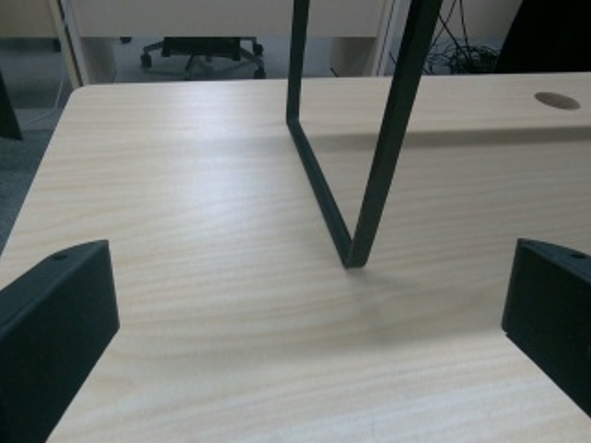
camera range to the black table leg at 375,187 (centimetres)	19
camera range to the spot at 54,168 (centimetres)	28
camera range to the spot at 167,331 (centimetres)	19
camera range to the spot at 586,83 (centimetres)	48
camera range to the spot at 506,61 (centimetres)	145
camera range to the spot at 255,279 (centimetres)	22
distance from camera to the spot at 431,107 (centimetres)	40
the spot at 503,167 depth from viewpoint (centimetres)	32
